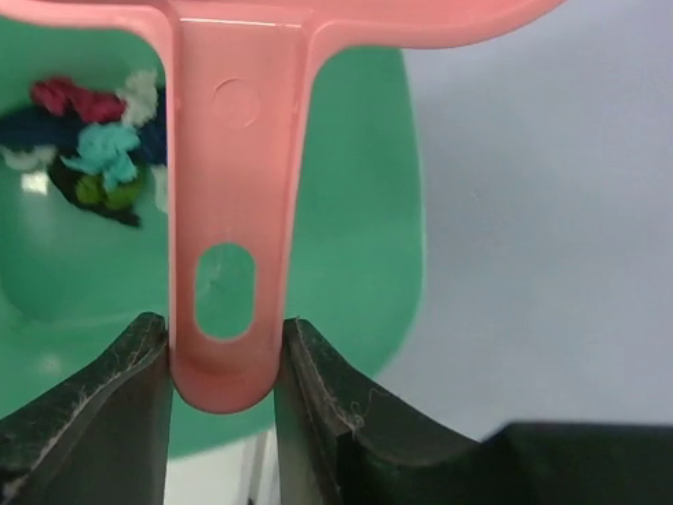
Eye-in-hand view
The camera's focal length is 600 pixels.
The depth of the point at [187, 90] is 0.108 metres.
The camera depth at the point at [492, 183] is 0.388 metres.
The distance separating the point at [197, 352] and the point at [134, 336] is roughly 0.016 metres.
The point at [200, 175] lies at roughly 0.115 metres from the camera.
From where the picture was taken, the point at [88, 432] is about 0.071 metres away.
Between the point at [11, 240] and the point at [200, 175], the distance is 0.348 metres.
From the lens, the point at [197, 352] is about 0.129 metres away.
The z-distance from the camera to the point at [134, 336] is 0.117 metres.
